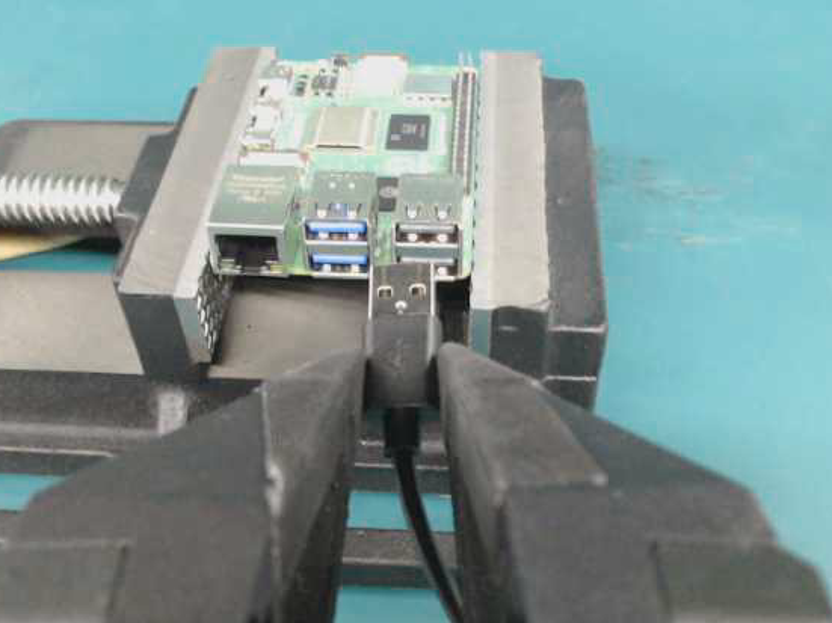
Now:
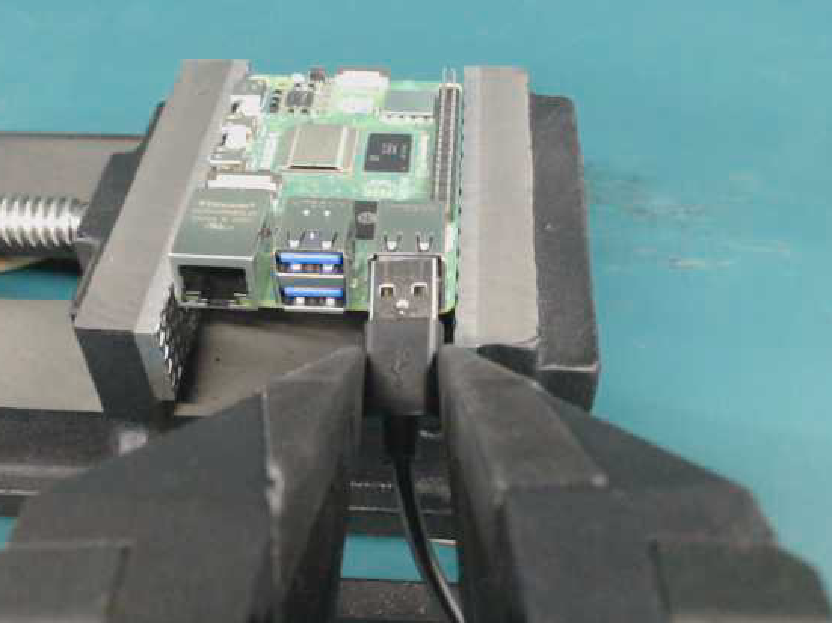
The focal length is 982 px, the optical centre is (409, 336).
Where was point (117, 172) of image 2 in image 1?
[153, 153]
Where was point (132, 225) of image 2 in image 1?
[169, 200]
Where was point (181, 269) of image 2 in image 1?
[217, 237]
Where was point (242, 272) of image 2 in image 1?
[274, 240]
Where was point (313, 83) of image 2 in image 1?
[337, 68]
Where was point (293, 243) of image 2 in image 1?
[321, 213]
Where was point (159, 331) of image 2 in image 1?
[196, 295]
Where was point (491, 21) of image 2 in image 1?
[506, 12]
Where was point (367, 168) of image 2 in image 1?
[389, 146]
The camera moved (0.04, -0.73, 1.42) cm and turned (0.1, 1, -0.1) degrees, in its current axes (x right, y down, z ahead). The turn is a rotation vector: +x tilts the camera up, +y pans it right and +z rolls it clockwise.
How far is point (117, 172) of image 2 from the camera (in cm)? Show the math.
In image 1: (153, 153)
Lens distortion: small
With the camera's turn undone = (153, 153) rotated by (-0.1, -1, 0.1) degrees = (135, 153)
Disparity in y = 153 - 172 = -19 px
Pixels from centre = 153 - 336 = -183 px
Depth = (focal length * move down - pixels from centre * move ahead) / disparity = (982 * (-0.73) - (-183) * 1.42) / (-19) = (-716.86 - (-259.86)) / (-19) = -457 / (-19) = 24.1 cm
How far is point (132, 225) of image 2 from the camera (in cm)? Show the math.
In image 1: (169, 200)
Lens distortion: small
With the camera's turn undone = (169, 200) rotated by (-0.1, -1, 0.1) degrees = (151, 201)
Disparity in y = 201 - 225 = -24 px
Pixels from centre = 201 - 336 = -135 px
Depth = (focal length * move down - pixels from centre * move ahead) / disparity = (982 * (-0.73) - (-135) * 1.42) / (-24) = (-716.86 - (-191.7)) / (-24) = -525.16 / (-24) = 21.9 cm
